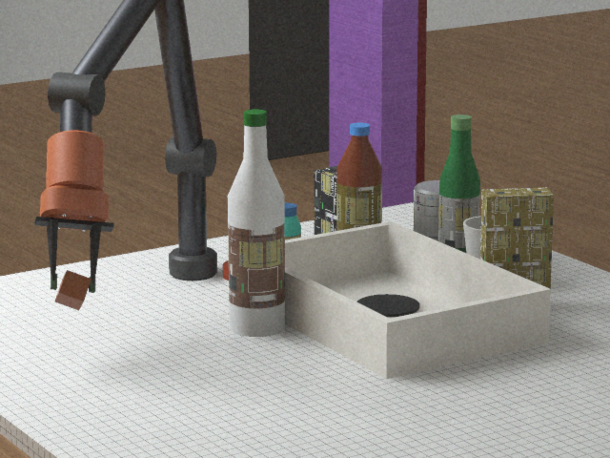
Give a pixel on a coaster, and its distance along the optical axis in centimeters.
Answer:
(391, 304), 277.7 centimeters

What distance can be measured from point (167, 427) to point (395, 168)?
2.002m

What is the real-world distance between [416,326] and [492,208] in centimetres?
27.9

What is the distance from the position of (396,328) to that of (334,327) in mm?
129

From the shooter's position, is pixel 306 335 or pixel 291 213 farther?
pixel 291 213

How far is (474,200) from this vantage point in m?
2.911

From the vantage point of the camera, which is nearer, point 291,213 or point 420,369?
point 420,369

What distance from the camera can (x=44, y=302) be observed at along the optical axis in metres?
2.812

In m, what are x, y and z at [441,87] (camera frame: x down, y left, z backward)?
(-0.523, -0.505, -7.331)

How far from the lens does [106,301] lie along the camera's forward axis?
2.820 meters

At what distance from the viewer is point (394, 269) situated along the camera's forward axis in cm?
292.4

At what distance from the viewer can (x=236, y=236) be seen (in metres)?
2.641

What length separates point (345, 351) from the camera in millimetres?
2592

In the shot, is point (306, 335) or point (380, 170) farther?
point (380, 170)

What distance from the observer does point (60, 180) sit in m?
2.557

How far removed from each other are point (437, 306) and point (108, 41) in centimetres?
58.9

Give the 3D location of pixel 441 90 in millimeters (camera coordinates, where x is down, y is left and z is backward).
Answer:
(-509, -502, -7283)

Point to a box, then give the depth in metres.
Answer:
(518, 231), 2.736 metres

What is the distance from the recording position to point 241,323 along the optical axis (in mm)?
2672
